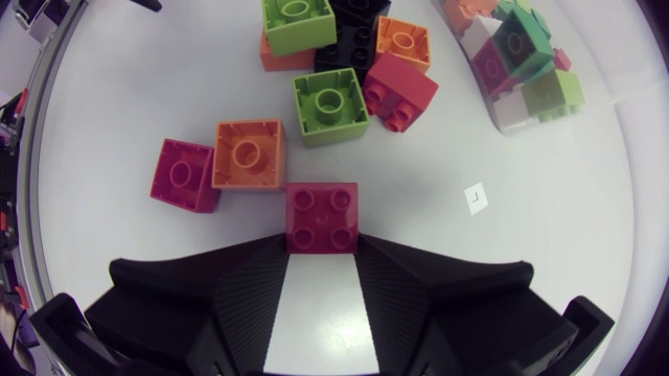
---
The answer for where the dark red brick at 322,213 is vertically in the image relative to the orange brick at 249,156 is down.
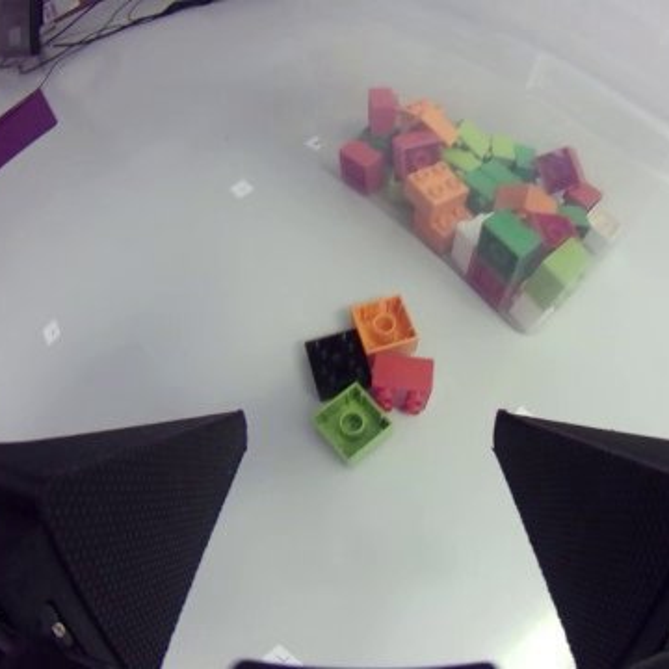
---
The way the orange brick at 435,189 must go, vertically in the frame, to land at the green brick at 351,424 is down.
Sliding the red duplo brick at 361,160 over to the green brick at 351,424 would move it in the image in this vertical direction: down.
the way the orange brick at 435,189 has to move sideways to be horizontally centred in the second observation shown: left.
